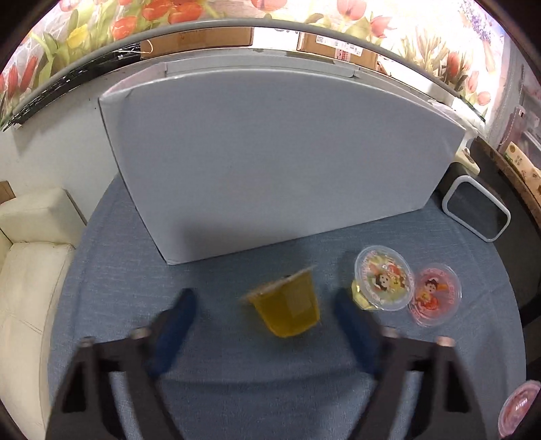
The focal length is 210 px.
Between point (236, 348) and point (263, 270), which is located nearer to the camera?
point (236, 348)

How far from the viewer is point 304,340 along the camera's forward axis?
11.7 cm

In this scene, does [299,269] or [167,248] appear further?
[299,269]

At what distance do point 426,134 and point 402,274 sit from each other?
4.15 inches

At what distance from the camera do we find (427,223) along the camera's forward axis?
0.194 meters

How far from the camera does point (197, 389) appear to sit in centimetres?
9.1

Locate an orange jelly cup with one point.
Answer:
(287, 305)

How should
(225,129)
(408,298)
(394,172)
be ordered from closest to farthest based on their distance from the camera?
(225,129) → (408,298) → (394,172)

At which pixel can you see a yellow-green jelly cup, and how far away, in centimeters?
[384,283], 11.3 centimeters

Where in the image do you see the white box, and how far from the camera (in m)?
(277,162), 0.099 m

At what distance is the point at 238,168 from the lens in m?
0.095

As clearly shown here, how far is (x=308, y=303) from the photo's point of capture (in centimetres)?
10.7

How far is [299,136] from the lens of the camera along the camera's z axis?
3.55 inches

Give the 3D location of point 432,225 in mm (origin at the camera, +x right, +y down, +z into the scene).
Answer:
(201, -10, 194)

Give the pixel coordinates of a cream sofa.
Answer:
(30, 270)

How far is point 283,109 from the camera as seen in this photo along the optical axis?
7.7 cm

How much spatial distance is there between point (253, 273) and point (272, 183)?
65mm

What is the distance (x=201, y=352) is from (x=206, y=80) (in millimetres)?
137

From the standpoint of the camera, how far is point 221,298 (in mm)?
130

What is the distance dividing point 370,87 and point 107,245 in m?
0.219

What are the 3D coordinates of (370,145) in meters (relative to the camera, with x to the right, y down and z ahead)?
(0.062, -0.053, 0.105)
